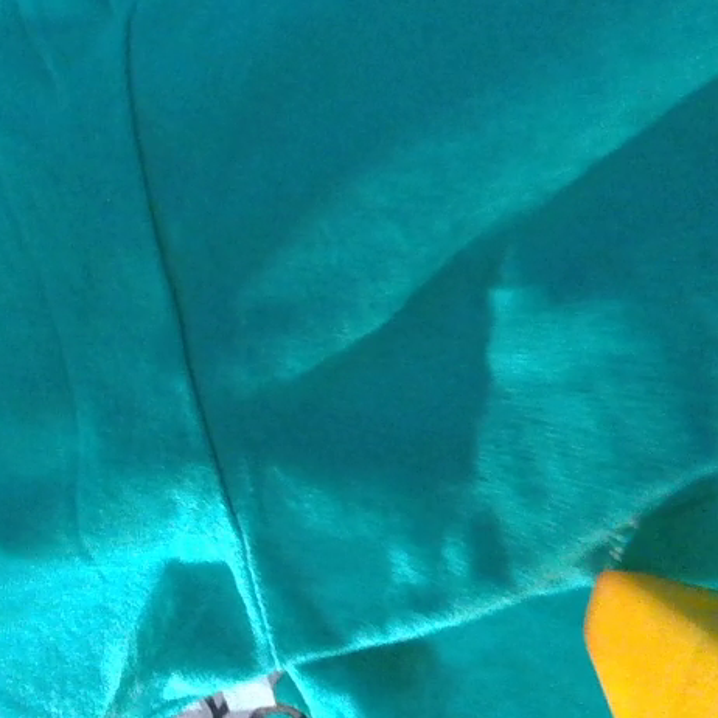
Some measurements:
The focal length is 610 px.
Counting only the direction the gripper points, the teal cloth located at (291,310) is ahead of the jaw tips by 2.2 cm.
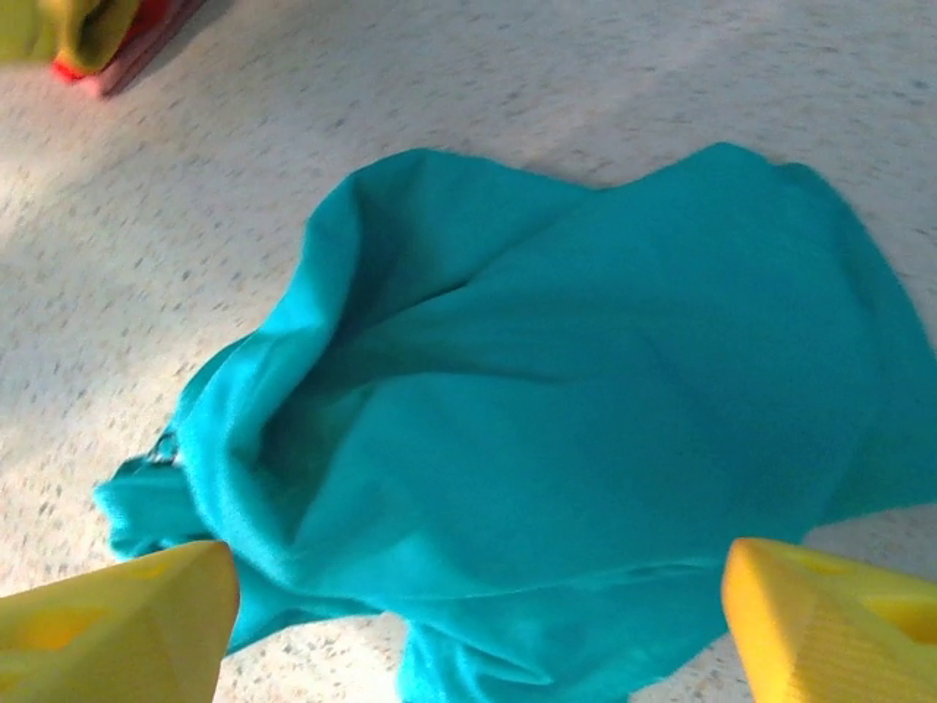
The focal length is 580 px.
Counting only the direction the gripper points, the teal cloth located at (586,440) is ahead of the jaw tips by 7.2 cm.
